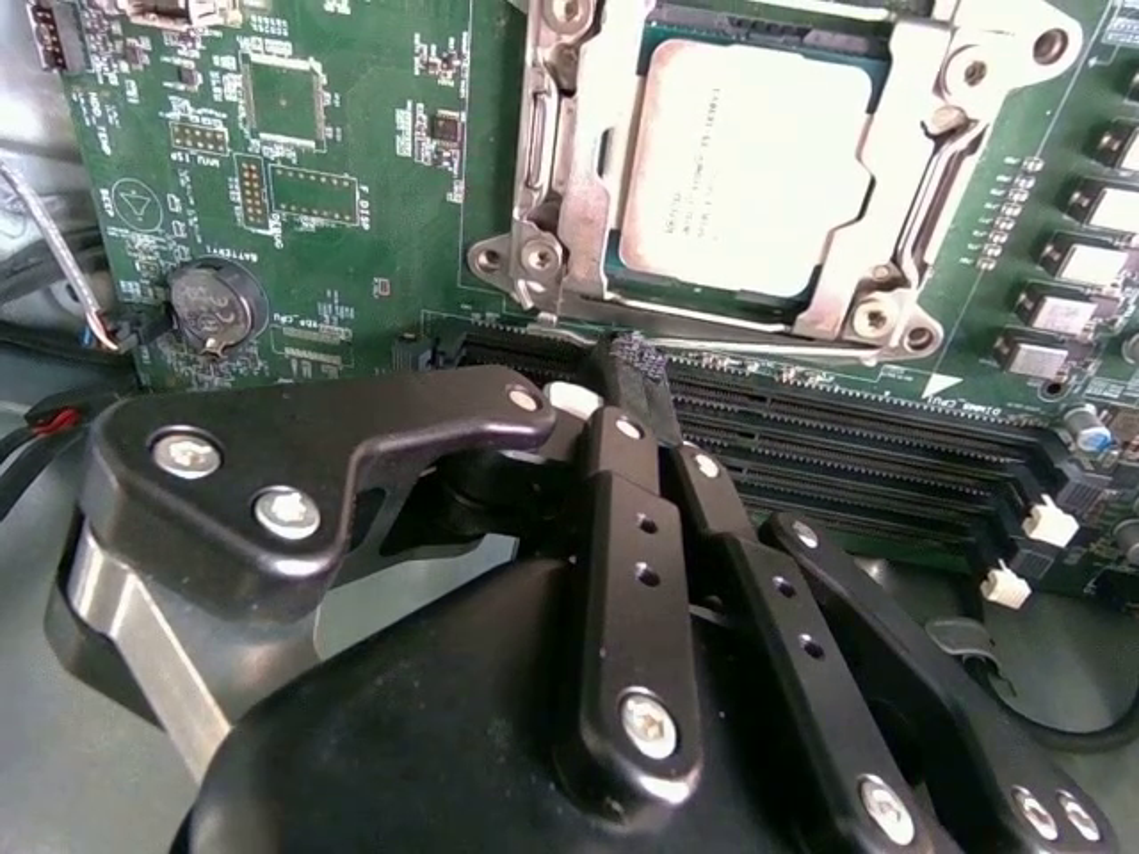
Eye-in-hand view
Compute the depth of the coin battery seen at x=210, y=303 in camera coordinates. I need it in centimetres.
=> 16.7 centimetres.
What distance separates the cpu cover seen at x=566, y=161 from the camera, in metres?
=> 0.136 metres.
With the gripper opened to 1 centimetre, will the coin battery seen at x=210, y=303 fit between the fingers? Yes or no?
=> No.
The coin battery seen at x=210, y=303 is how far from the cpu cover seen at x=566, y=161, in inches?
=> 3.7 inches.
